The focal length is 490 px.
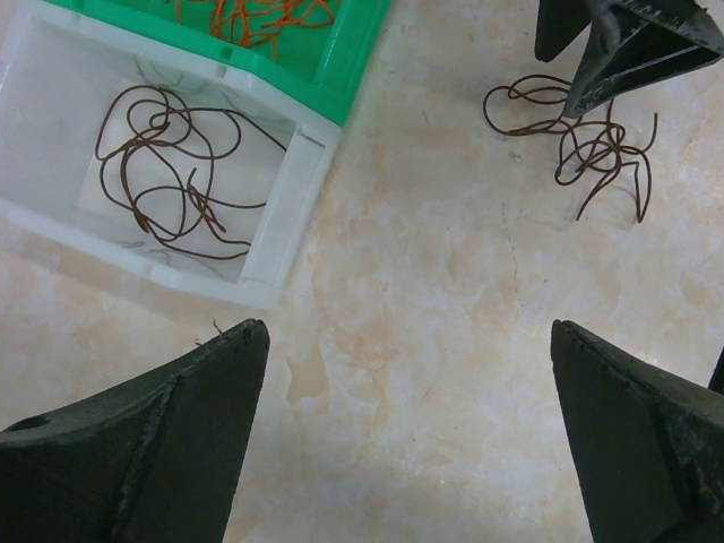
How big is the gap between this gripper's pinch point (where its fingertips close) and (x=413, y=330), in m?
0.17

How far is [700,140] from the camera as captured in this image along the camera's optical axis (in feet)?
0.95

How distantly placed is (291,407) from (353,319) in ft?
0.24

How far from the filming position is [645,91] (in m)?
0.30

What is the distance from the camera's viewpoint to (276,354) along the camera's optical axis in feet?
1.10

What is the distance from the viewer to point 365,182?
0.33m

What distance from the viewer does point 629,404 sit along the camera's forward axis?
91 millimetres

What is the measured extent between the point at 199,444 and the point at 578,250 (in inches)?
10.51

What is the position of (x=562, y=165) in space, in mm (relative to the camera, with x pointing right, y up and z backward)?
(130, 68, -305)

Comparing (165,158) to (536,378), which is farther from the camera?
(165,158)

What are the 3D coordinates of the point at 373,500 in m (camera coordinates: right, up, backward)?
(0.008, -0.151, -0.322)

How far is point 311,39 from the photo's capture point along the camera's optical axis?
0.33 meters

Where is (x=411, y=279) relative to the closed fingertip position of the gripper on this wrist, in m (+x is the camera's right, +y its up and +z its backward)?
(0.019, 0.014, -0.173)

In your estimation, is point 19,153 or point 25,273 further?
point 25,273

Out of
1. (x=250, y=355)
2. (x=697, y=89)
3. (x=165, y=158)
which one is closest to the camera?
(x=250, y=355)

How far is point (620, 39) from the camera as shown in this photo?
0.19 metres

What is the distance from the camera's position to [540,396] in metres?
0.30

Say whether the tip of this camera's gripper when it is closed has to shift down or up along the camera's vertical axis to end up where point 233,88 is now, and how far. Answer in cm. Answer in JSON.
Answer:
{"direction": "up", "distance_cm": 11.6}

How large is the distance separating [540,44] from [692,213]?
0.14 metres

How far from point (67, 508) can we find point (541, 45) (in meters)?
0.29

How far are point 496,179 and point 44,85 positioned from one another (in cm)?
27.9

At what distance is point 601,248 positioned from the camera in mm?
300

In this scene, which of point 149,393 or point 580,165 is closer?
point 149,393

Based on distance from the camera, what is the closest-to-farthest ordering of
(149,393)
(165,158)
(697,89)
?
(149,393), (697,89), (165,158)

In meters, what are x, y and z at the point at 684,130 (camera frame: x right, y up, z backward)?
(0.207, 0.090, -0.293)

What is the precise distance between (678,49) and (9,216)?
0.35 meters

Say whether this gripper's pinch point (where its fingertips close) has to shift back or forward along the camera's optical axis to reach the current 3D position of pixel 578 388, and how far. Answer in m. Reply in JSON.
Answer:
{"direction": "back", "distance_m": 0.028}
